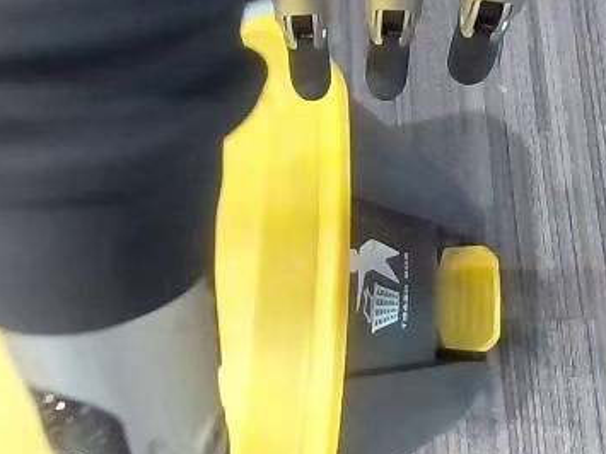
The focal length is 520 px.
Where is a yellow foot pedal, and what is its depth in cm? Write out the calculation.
Pixel: (470, 277)
Edge pixels: (468, 246), (468, 350)
Apparent span = 350 - 246 = 104 px
Physical span ≈ 12.0 cm
Distance = focal length × physical span / apparent span = 520 × 12.0 / 104 = 60.0 cm
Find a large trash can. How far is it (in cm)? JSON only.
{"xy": [378, 280], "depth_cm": 36.9}
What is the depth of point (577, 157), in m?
0.611
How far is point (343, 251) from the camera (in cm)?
28.4
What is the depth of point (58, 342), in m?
0.053
